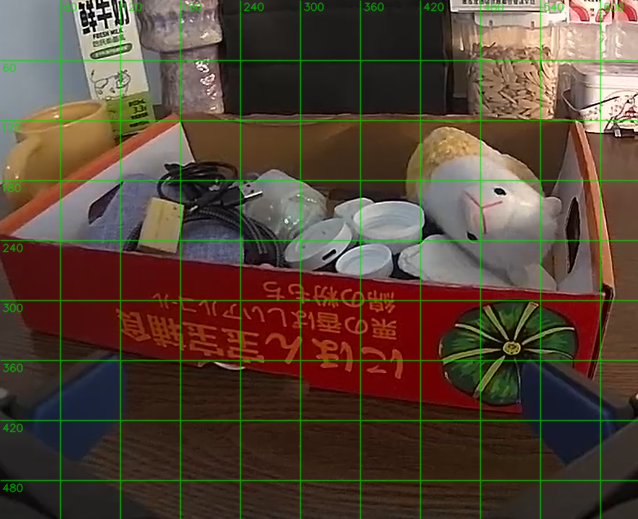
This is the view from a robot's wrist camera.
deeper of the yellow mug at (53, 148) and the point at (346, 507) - the yellow mug at (53, 148)
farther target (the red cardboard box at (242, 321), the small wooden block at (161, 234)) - the small wooden block
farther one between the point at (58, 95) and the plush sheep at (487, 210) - the point at (58, 95)
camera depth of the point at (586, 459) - 7.2 centimetres
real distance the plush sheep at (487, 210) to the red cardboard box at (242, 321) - 13.1 centimetres
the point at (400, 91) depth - 63.9 centimetres
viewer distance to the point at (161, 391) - 30.0 centimetres
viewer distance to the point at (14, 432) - 7.6 centimetres
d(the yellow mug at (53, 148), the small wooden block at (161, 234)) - 24.0 centimetres
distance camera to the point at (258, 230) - 34.9 centimetres
